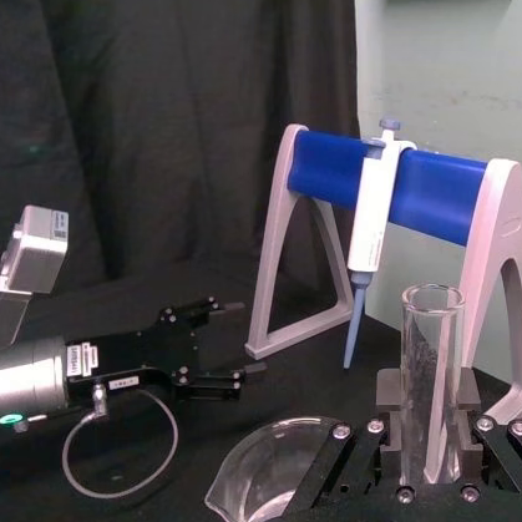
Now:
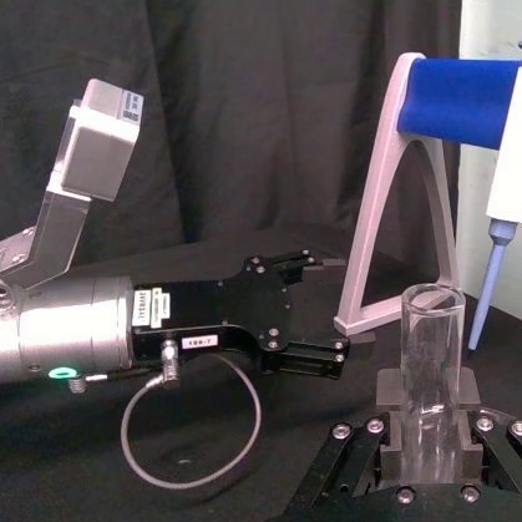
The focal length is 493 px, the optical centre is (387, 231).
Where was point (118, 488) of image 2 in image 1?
[61, 505]
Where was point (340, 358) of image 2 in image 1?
[237, 385]
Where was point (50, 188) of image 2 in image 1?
[0, 289]
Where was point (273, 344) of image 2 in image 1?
[183, 379]
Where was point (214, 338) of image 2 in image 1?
[136, 378]
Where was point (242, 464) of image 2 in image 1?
[165, 474]
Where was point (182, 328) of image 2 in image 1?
[109, 374]
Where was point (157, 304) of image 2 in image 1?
[87, 356]
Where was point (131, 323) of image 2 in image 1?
[66, 374]
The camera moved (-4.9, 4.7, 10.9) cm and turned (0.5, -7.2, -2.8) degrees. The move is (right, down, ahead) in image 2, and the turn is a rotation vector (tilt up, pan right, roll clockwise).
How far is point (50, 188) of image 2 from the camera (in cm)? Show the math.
Same point in image 1: (0, 289)
Lens distortion: too large to triangulate
Estimated depth ≈ 21.9 cm
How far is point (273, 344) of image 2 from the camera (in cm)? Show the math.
Same point in image 1: (183, 379)
Lens distortion: small
Corrected for the turn = (183, 379) rotated by (-0.5, 7.2, 2.8) degrees = (245, 369)
Disparity in x = 245 − 273 = -28 px
Pixels from centre = 245 − 387 = -142 px
Depth = (focal length × move right − pixels from centre × move ahead) ÷ disparity = (493 × (-4.9) − (-142) × 10.9) ÷ (-28) = (-2415.7 − (-1547.8)) ÷ (-28) = -867.9 ÷ (-28) = 31.0 cm
